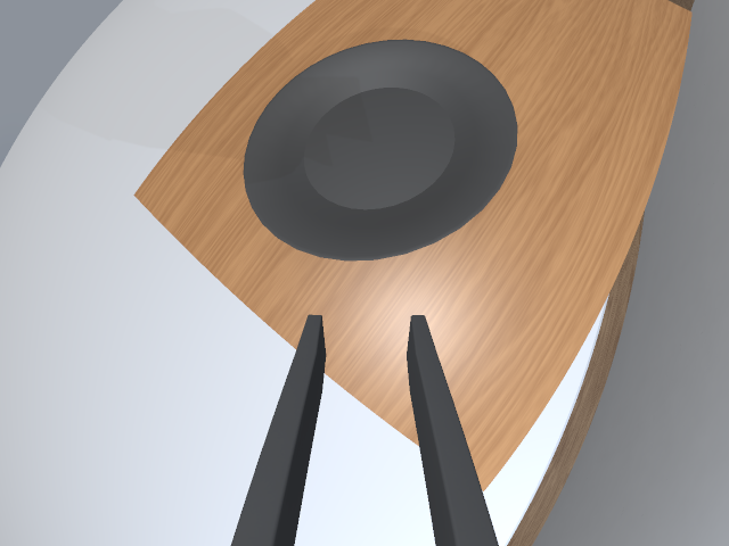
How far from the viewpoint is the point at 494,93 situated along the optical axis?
24.5cm

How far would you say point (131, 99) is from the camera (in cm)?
43.2

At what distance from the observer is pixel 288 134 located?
0.971 ft

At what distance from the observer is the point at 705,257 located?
20.45 inches

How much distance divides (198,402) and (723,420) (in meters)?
0.632

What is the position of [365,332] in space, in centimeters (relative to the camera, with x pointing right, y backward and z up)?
(0.0, -23.7, -3.8)

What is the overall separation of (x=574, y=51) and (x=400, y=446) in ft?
1.166

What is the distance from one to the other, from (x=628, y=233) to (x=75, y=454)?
0.520 meters

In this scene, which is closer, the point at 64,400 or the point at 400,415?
the point at 400,415

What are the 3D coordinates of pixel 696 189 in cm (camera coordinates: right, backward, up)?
(76.8, -61.3, 19.4)

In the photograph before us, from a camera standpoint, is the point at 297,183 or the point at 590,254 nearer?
the point at 590,254

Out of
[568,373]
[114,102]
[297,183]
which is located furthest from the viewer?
[114,102]

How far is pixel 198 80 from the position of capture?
0.388m

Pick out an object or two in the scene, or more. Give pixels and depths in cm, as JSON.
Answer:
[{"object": "plate", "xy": [379, 150], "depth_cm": 27.3}]

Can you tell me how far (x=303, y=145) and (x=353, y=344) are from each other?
0.550ft

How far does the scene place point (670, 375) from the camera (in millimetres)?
533

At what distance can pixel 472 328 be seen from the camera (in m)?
0.220

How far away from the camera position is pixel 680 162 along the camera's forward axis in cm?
73.4
